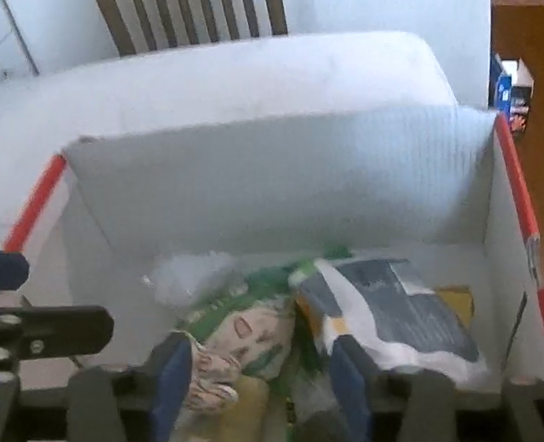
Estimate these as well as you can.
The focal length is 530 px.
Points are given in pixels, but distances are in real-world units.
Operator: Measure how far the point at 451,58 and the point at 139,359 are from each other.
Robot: Approximately 1298 mm.
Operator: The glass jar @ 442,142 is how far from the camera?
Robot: This image doesn't seem to have a glass jar in it.
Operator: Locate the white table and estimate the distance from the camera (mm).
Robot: 205,79, 580 mm
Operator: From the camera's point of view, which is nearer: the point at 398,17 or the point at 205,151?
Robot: The point at 205,151.
